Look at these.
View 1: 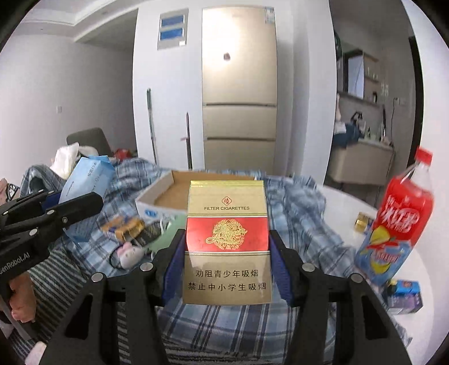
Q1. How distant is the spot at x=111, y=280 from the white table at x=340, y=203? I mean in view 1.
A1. 51.0 centimeters

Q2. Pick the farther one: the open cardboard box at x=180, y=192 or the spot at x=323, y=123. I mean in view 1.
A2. The spot at x=323, y=123

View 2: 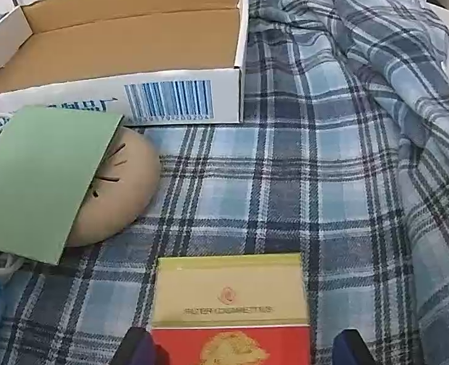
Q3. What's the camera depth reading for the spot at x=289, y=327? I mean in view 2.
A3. 11.9 centimeters

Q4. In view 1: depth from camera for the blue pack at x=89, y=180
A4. 11.2 centimeters

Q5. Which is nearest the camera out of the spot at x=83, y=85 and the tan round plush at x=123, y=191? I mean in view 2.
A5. The tan round plush at x=123, y=191

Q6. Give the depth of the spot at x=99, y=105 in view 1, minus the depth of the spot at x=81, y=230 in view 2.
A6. 214.7 centimeters

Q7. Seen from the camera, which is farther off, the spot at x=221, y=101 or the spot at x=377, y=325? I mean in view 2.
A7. The spot at x=221, y=101

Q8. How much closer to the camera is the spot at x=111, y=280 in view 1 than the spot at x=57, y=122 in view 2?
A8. 13.7 centimeters

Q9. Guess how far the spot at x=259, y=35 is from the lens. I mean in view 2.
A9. 30.3 centimeters

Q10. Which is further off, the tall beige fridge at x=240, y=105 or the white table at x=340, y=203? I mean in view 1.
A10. The tall beige fridge

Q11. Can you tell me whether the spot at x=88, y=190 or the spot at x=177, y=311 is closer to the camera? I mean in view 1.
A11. The spot at x=88, y=190

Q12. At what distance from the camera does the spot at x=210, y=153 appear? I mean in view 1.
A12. 128.4 centimeters

